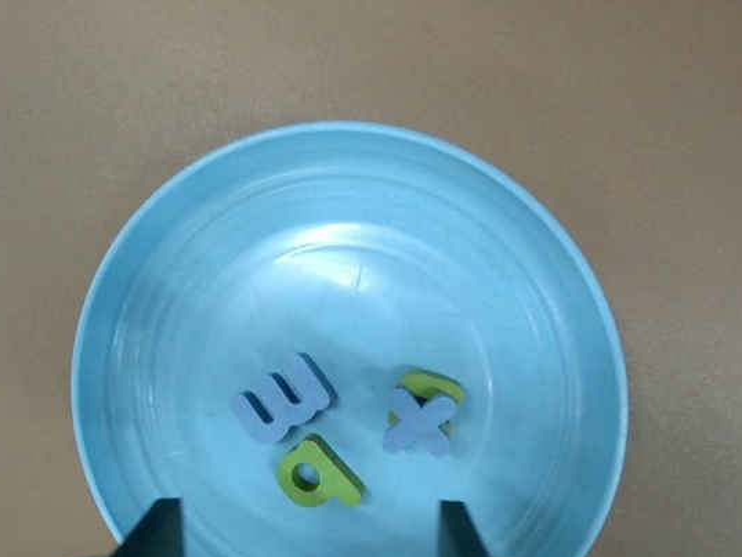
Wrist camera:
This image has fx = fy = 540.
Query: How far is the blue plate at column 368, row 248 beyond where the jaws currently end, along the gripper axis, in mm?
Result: 45
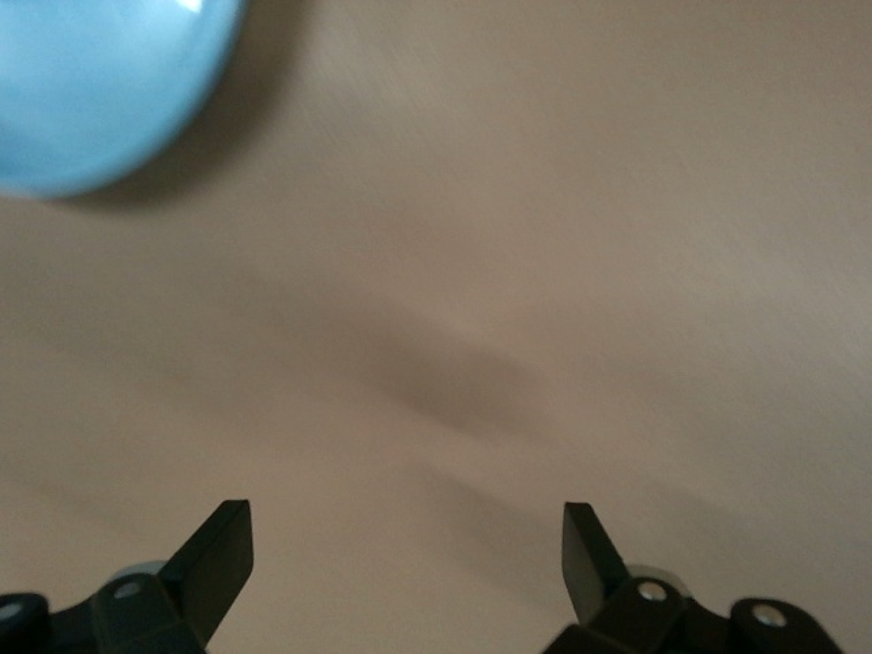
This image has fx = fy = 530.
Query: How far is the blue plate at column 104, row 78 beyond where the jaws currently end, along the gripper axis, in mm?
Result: 54
